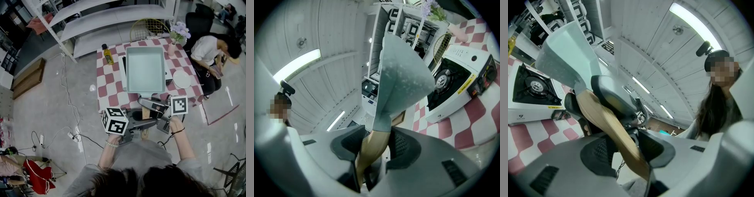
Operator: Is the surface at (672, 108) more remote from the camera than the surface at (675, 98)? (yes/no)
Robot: yes
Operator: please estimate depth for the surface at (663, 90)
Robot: About 271 cm from the camera.
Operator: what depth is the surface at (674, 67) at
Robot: About 153 cm from the camera.
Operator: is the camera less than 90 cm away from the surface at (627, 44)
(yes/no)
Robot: no
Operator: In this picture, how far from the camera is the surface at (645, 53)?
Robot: 188 cm.
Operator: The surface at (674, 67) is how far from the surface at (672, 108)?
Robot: About 247 cm, straight-line.
